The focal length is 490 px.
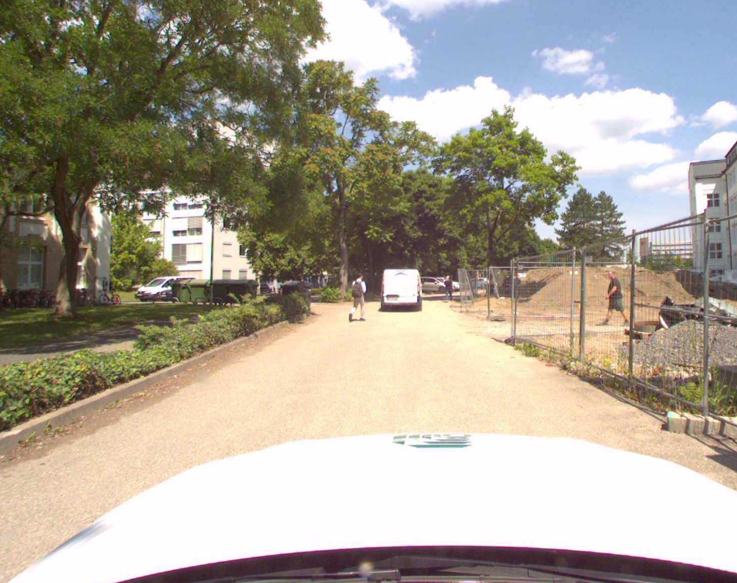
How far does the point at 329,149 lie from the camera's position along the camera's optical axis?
27.8 metres

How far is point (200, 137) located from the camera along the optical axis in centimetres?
1141

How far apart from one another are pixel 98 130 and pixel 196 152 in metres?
1.64

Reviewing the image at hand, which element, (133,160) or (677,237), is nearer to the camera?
(677,237)

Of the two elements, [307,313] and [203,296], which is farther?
[203,296]

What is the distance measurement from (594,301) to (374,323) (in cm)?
1458

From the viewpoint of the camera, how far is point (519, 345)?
10300 millimetres

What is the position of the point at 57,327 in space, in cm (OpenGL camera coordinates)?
(-815, -89, -1424)

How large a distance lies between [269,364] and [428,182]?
34182 millimetres

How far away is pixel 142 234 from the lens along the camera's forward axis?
153 feet

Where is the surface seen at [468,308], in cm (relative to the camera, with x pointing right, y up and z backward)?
(519, -83, -2456)

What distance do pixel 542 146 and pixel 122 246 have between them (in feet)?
119

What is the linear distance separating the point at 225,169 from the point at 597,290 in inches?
862

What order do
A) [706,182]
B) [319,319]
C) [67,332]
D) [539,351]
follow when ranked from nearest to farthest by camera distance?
[539,351] → [67,332] → [319,319] → [706,182]

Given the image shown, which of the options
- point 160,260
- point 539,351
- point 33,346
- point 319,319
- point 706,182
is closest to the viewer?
point 539,351

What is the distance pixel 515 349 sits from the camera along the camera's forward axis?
1026cm

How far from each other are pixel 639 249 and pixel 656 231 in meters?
0.48

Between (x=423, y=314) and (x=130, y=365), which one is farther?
(x=423, y=314)

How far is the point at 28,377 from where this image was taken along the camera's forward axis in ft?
18.3

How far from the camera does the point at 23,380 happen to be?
16.7 ft

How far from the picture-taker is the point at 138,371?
7011 mm

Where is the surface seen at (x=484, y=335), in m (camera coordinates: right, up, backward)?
(3.25, -1.19, -13.34)

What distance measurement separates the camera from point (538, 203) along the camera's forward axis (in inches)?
998
